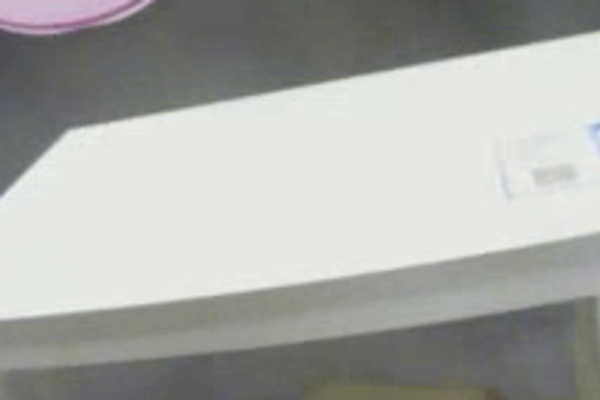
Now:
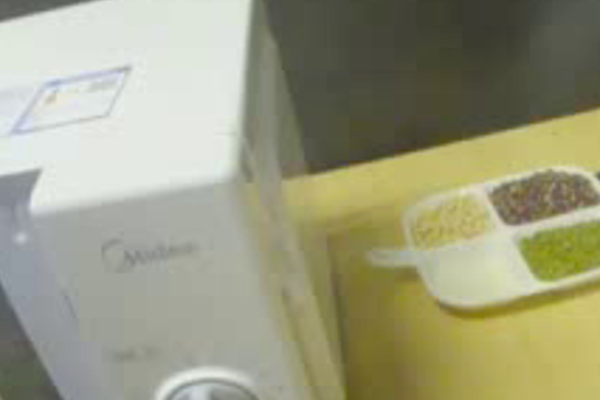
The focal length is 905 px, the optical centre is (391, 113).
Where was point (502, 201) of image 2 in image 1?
out of view
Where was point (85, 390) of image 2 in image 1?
out of view
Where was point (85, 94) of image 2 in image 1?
out of view
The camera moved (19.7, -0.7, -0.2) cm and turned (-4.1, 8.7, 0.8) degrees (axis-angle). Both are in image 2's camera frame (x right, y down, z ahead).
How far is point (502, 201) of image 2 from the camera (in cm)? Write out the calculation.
Same point in image 1: out of view, so can't triangulate
Depth by eye ~ 67.3 cm
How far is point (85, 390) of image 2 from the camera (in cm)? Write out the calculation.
Same point in image 1: out of view, so can't triangulate
Depth by eye ~ 37.6 cm
